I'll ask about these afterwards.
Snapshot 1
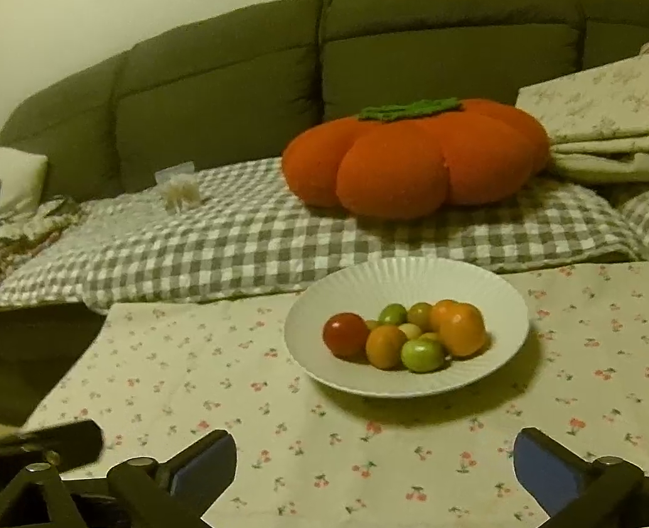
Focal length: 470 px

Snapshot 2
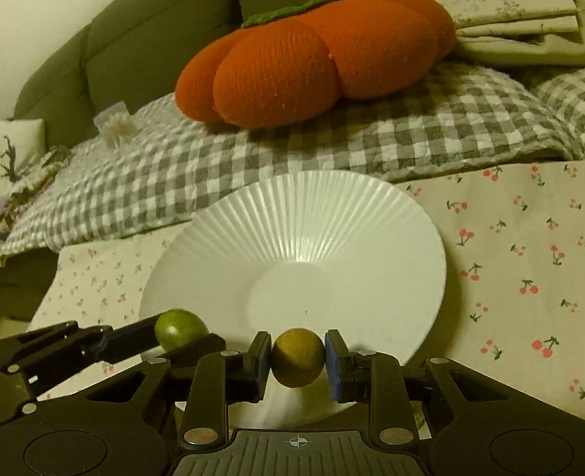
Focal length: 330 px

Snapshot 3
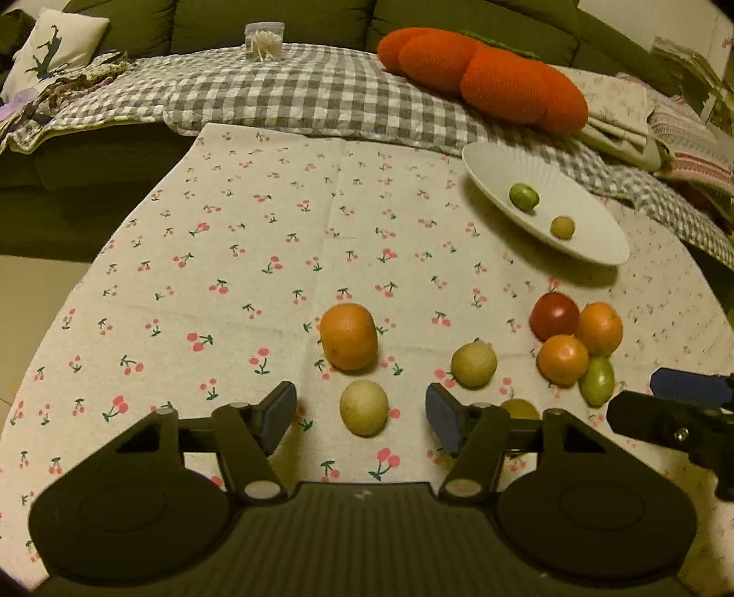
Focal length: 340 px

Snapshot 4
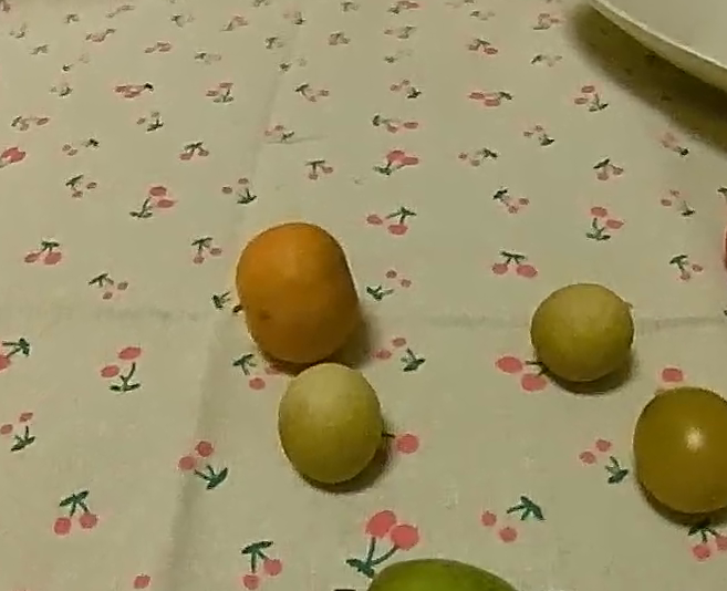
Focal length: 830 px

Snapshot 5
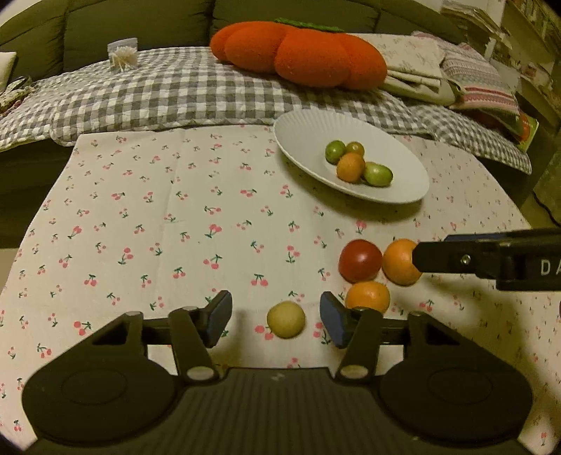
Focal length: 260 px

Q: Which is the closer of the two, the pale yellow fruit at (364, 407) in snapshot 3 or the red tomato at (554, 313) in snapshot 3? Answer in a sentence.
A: The pale yellow fruit is closer to the camera.
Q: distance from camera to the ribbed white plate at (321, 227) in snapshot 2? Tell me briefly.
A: Maybe 26.2 centimetres.
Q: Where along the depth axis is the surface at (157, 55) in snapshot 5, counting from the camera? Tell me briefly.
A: Looks like 54.5 centimetres.
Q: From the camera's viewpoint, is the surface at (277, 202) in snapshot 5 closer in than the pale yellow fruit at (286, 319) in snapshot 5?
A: No
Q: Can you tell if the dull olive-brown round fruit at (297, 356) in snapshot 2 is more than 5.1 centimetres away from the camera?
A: Yes
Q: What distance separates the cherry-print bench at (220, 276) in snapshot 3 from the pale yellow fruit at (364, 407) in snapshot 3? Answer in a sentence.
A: I'd say 13.6 centimetres.
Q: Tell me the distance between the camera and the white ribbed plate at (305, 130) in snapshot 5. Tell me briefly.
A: 34.2 centimetres or so.
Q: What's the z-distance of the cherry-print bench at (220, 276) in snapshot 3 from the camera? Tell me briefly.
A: Roughly 22.3 centimetres from the viewpoint.
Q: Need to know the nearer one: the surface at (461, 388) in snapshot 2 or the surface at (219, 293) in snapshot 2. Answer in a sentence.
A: The closer one is the surface at (461, 388) in snapshot 2.
